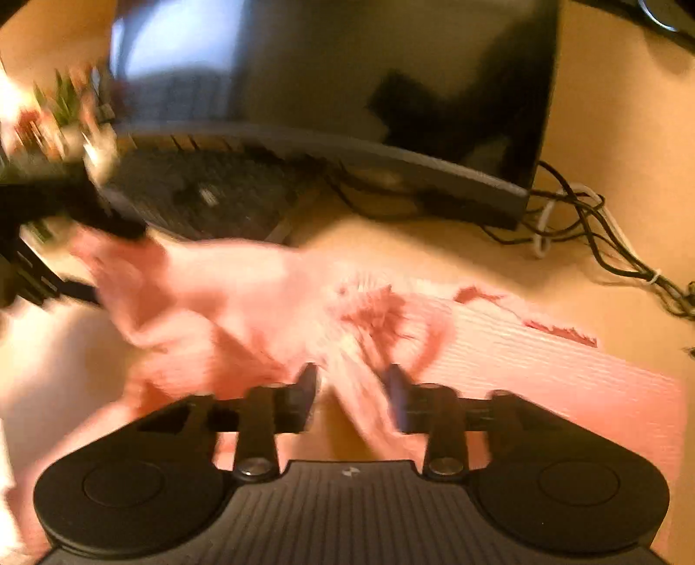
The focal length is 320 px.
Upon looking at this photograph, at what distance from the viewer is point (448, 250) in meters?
0.30

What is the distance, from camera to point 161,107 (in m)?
0.33

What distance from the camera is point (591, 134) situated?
0.25 meters

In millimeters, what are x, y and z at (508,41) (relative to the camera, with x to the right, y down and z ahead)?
(91, -144, 129)

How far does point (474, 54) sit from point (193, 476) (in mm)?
226

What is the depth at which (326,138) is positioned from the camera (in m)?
0.23

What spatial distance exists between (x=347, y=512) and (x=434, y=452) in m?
0.02

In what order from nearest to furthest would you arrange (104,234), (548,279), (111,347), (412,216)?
(104,234), (111,347), (548,279), (412,216)

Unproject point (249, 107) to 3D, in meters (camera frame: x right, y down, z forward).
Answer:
(-0.096, -0.175, 0.260)

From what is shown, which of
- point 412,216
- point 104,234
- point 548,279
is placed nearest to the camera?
point 104,234

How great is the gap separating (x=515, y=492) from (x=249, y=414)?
63 millimetres

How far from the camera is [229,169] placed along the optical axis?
0.32 metres

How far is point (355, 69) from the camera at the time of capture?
0.627 feet

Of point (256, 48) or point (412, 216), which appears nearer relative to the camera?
point (256, 48)

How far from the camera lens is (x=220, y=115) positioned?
0.939 ft

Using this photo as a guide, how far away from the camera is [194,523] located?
3.9 centimetres

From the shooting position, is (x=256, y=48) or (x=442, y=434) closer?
(x=442, y=434)

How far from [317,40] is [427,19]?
0.292 ft

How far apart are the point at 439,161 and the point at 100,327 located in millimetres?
299

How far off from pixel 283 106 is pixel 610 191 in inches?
13.94

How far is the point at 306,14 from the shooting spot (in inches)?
7.16

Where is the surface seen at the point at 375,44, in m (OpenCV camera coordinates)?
(0.016, -0.168, 0.173)

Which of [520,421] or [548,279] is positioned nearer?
[520,421]
